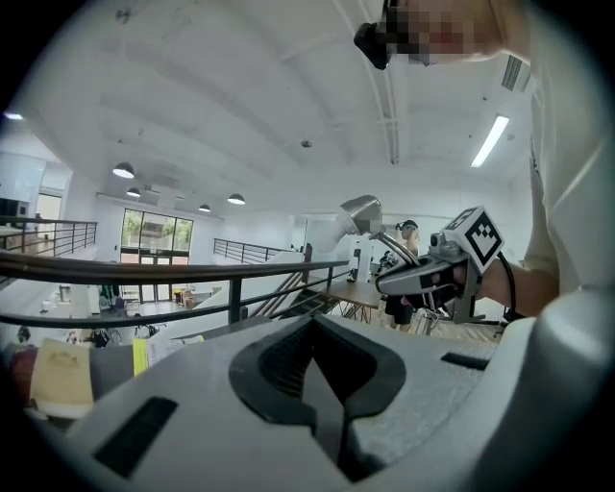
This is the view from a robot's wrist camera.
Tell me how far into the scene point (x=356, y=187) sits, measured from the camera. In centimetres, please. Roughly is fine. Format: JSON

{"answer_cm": 368}

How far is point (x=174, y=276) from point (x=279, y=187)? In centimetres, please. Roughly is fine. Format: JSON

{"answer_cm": 510}

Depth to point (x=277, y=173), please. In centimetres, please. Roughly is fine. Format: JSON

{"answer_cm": 499}

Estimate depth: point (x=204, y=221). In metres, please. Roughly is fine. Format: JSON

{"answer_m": 7.11}

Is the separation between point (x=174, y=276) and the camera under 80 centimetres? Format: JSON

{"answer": true}

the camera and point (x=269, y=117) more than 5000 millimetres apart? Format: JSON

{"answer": false}

